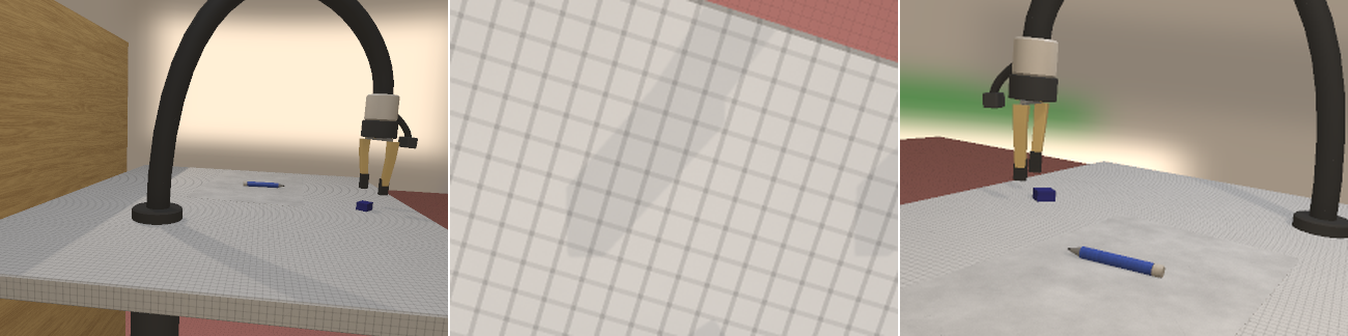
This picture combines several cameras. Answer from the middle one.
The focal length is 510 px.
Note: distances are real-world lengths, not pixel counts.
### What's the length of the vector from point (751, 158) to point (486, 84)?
approximately 0.073 m

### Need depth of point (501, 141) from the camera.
approximately 0.132 m

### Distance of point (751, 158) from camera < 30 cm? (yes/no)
yes

